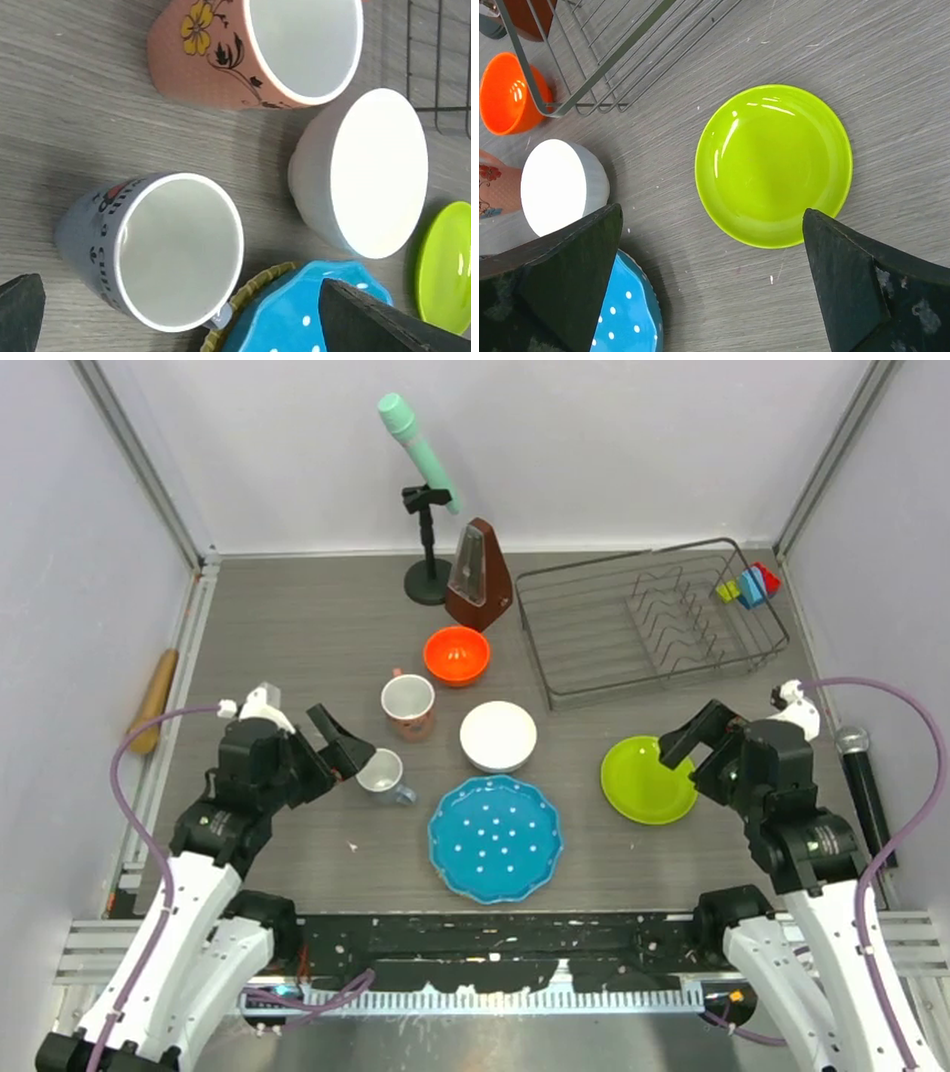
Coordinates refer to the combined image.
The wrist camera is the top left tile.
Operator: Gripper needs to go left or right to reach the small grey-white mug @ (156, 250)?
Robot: left
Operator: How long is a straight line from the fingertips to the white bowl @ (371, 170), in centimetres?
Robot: 24.7 centimetres
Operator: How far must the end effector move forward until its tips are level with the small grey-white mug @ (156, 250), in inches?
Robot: 2.8 inches
